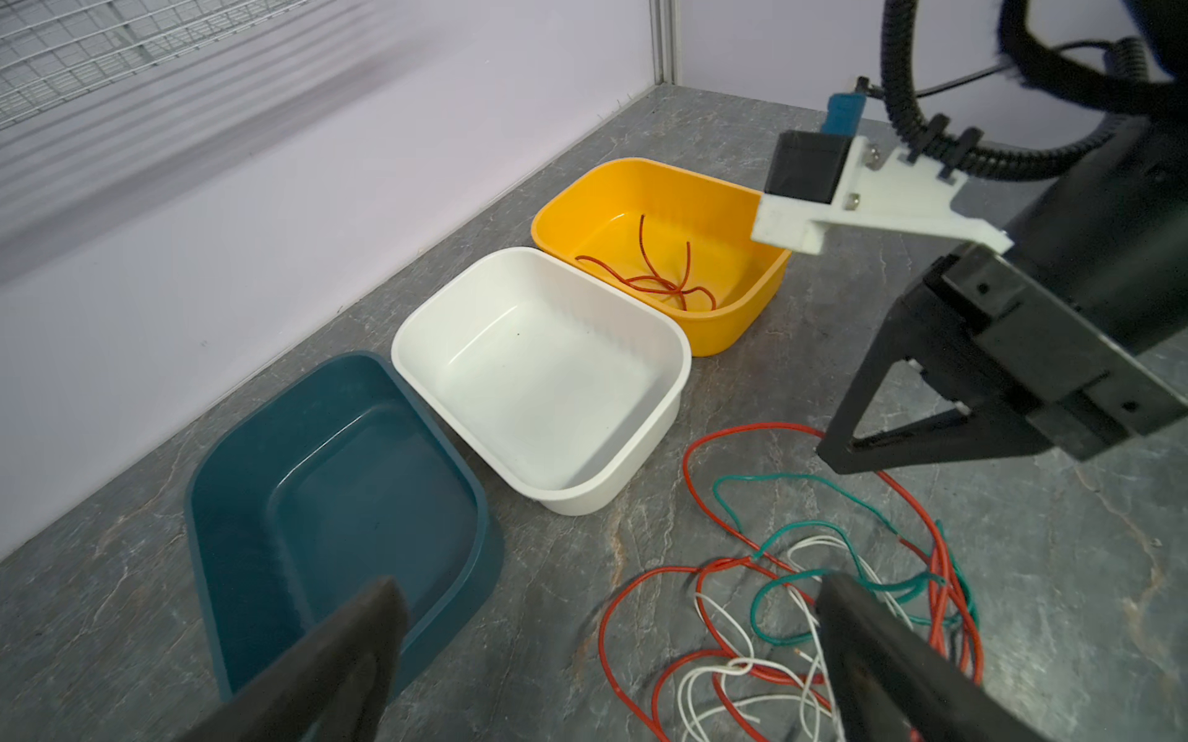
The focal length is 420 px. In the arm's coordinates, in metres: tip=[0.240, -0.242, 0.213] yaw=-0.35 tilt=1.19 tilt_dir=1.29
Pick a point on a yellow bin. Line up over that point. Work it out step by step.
Yellow bin: pixel (695, 209)
Spot straight below the gripper: (662, 695)
Error right in the image ≈ 0.081 m
Error up in the image ≈ 0.390 m
Image right, in the arm's axes = (cos(yaw), sin(yaw)) = (cos(-0.35), sin(-0.35)) = (0.939, -0.343)
Image up, in the arm's axes = (-sin(yaw), cos(yaw)) = (0.343, 0.939)
Move = error right × image right + error up × image up = 0.081 × (0.939, -0.343) + 0.390 × (0.343, 0.939) = (0.210, 0.338) m
New position = tip + move = (0.240, -0.242) + (0.210, 0.338) = (0.450, 0.096) m
Distance to move = √(0.210² + 0.338²) = 0.398 m
Lined up before moving (within 0.02 m)? 0.398 ≥ 0.02, so no
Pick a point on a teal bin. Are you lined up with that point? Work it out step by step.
Teal bin: pixel (336, 496)
Spot straight below the gripper: (662, 695)
Error right in the image ≈ -0.263 m
Error up in the image ≈ 0.135 m
Image right, in the arm's axes = (cos(yaw), sin(yaw)) = (cos(-0.35), sin(-0.35)) = (0.939, -0.343)
Image up, in the arm's axes = (-sin(yaw), cos(yaw)) = (0.343, 0.939)
Move = error right × image right + error up × image up = -0.263 × (0.939, -0.343) + 0.135 × (0.343, 0.939) = (-0.201, 0.217) m
New position = tip + move = (0.240, -0.242) + (-0.201, 0.217) = (0.039, -0.025) m
Distance to move = √((-0.201)² + 0.217²) = 0.296 m
Lined up (within 0.02 m)? 0.296 ≥ 0.02, so no
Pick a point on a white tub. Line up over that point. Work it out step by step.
White tub: pixel (550, 366)
Spot straight below the gripper: (662, 695)
Error right in the image ≈ -0.079 m
Error up in the image ≈ 0.238 m
Image right, in the arm's axes = (cos(yaw), sin(yaw)) = (cos(-0.35), sin(-0.35)) = (0.939, -0.343)
Image up, in the arm's axes = (-sin(yaw), cos(yaw)) = (0.343, 0.939)
Move = error right × image right + error up × image up = -0.079 × (0.939, -0.343) + 0.238 × (0.343, 0.939) = (0.007, 0.251) m
New position = tip + move = (0.240, -0.242) + (0.007, 0.251) = (0.247, 0.009) m
Distance to move = √(0.007² + 0.251²) = 0.251 m
Lined up before moving (within 0.02 m)? 0.251 ≥ 0.02, so no
